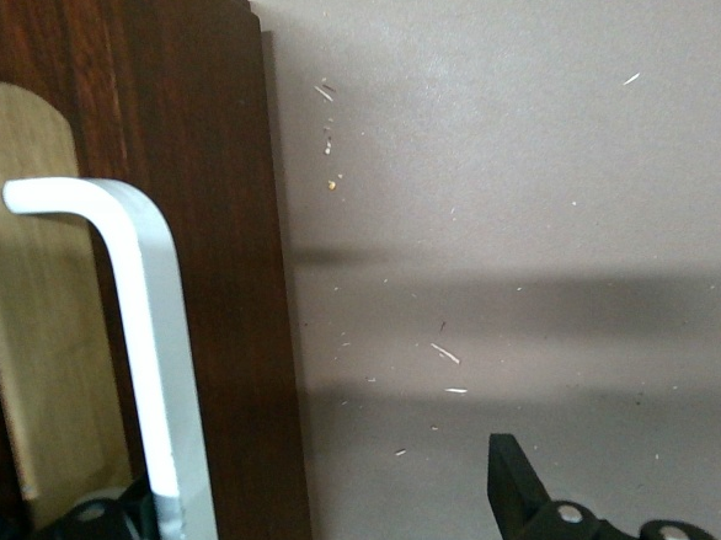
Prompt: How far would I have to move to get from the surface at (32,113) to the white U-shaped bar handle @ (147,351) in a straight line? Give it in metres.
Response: In the real scene, the surface at (32,113) and the white U-shaped bar handle @ (147,351) are separated by 0.068 metres, point to point.

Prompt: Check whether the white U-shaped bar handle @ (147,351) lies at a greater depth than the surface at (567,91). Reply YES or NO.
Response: NO

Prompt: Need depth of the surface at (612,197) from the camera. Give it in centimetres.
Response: The camera is separated from the surface at (612,197) by 20.9 centimetres.

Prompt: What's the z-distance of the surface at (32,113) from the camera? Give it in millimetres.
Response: Along the camera's viewing axis, the surface at (32,113) is 123 millimetres out.

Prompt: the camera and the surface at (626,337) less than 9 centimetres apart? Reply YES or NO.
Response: NO

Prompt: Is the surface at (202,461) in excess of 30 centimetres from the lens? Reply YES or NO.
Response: NO

